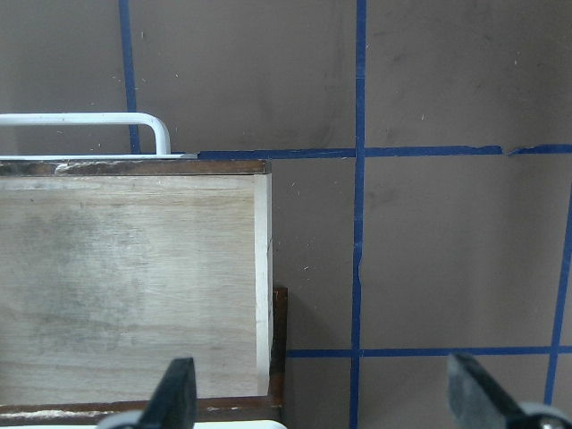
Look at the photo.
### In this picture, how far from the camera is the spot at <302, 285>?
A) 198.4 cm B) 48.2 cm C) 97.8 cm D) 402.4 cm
B)

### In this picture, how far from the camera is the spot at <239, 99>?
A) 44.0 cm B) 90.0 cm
A)

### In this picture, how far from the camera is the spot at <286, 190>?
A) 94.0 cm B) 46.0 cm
B)

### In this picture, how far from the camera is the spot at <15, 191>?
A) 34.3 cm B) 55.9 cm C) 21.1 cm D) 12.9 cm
A)

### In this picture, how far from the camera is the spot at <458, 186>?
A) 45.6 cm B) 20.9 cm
A)

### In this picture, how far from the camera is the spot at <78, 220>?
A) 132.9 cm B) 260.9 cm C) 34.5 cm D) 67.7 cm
C)

